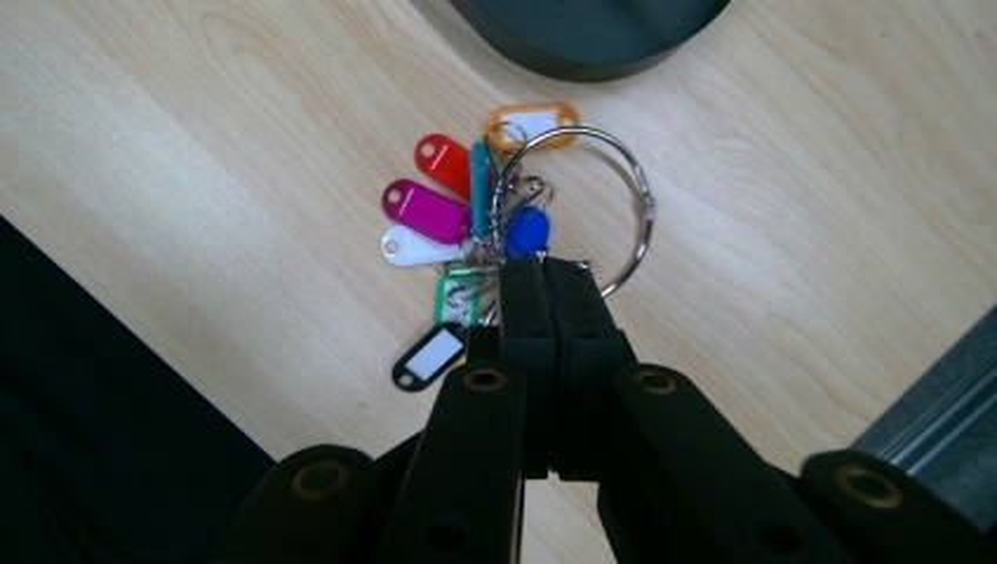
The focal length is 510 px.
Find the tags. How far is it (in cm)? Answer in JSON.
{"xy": [429, 212], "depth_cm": 25.8}
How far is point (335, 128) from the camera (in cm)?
25.7
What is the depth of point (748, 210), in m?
0.276
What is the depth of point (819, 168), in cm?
27.7
